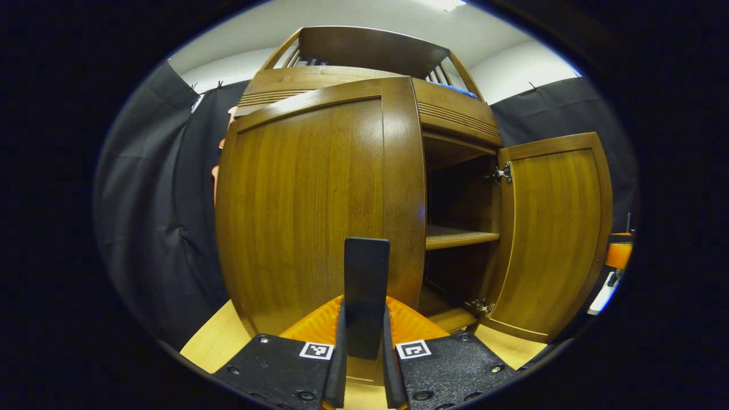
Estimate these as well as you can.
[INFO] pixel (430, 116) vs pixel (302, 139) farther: pixel (430, 116)
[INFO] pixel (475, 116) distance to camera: 11.8 inches
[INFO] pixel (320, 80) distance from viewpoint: 9.6 inches
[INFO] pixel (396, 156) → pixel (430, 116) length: 7.8 inches
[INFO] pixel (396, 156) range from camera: 6.3 inches
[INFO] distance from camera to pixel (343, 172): 6.7 inches
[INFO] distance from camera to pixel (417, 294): 5.7 inches
